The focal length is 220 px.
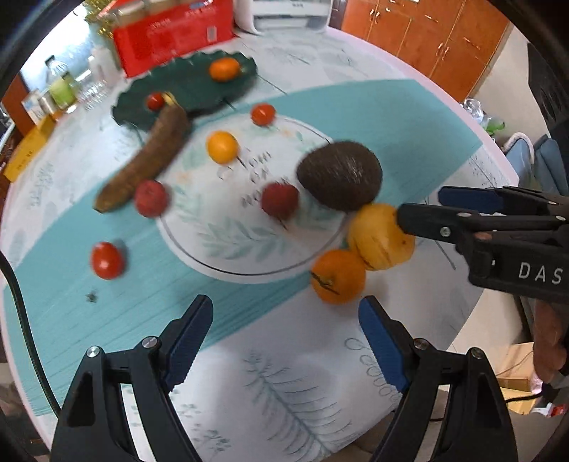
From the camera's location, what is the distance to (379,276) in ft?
0.58

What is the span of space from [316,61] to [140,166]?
385 mm

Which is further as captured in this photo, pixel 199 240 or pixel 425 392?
pixel 199 240

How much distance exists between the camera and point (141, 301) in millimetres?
154

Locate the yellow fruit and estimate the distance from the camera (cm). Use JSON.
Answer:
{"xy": [380, 237], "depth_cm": 13.9}

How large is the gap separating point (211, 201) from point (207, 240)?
0.04m

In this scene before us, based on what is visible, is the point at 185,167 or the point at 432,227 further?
the point at 185,167

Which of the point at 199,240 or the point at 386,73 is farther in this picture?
the point at 386,73

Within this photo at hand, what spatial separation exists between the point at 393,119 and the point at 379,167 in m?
0.18

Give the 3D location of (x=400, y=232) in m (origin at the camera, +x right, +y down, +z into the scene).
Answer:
(0.082, -0.006, 0.138)

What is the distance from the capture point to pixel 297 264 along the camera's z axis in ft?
0.58

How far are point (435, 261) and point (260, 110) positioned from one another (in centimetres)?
25.1

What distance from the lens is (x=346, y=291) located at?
0.460ft

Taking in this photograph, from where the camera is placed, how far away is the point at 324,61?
32.8 cm

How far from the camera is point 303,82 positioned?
0.931 ft

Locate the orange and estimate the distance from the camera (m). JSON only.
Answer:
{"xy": [338, 275], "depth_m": 0.141}

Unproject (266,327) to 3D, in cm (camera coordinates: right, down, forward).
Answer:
(-1.3, 6.6, 15.7)

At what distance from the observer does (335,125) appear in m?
0.24

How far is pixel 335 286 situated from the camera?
0.14m
